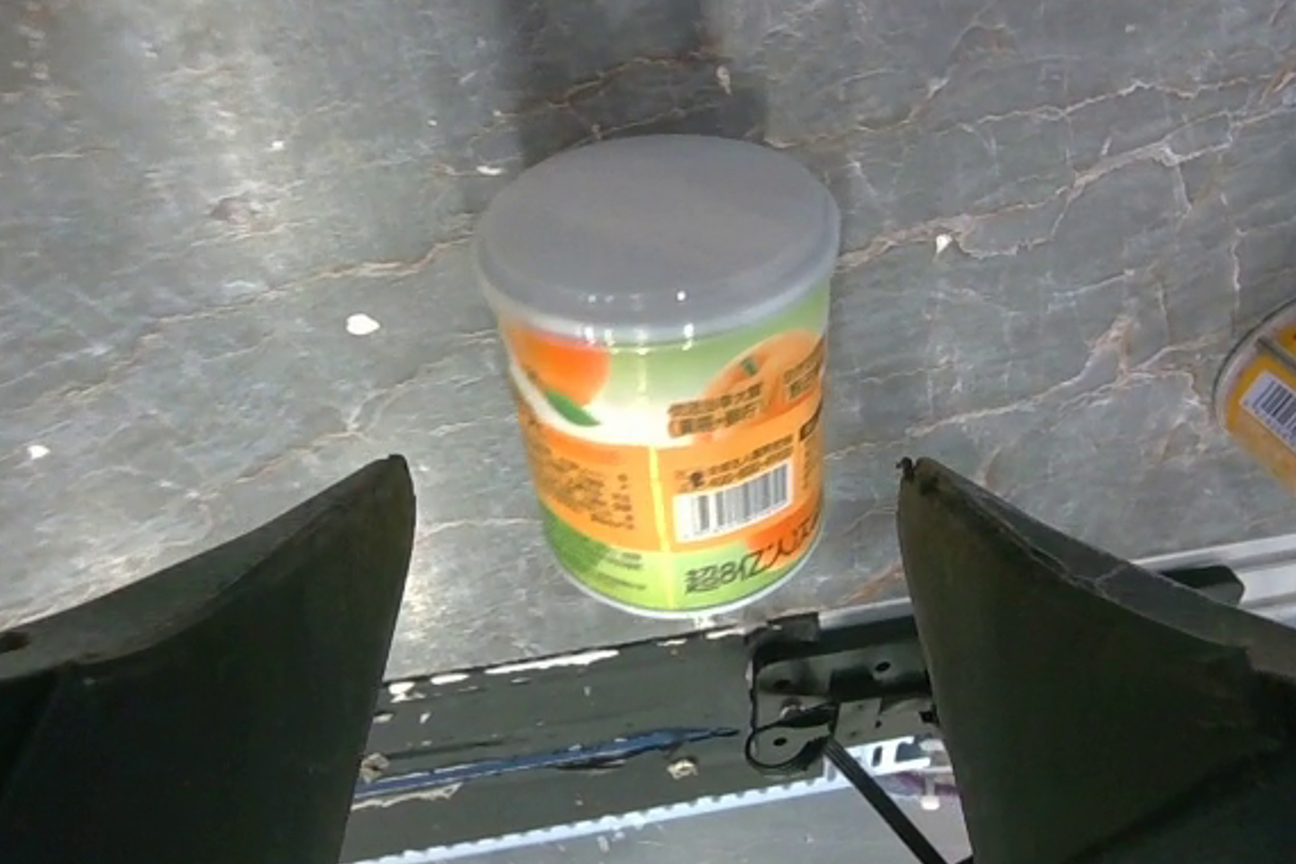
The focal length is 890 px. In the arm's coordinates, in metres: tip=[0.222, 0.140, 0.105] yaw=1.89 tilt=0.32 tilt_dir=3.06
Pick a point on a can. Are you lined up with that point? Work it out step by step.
Can: pixel (655, 271)
Going straight down, the gripper lands at: (638, 415)
Offset right in the picture ≈ 0.004 m
Offset up in the picture ≈ 0.026 m
Picture right, in the arm's axes = (cos(yaw), sin(yaw)) = (cos(1.89), sin(1.89)) = (-0.314, 0.949)
Picture up, in the arm's axes = (-sin(yaw), cos(yaw)) = (-0.949, -0.314)
Move = offset right * picture right + offset up * picture up = 0.004 * (-0.314, 0.949) + 0.026 * (-0.949, -0.314) = (-0.026, -0.004) m
Goal = tip + move = (0.222, 0.140) + (-0.026, -0.004) = (0.196, 0.136) m
Length of the move = sqrt((-0.026)^2 + (-0.004)^2) = 0.026 m
Lined up (within 0.02 m)? 0.026 >= 0.02, so no
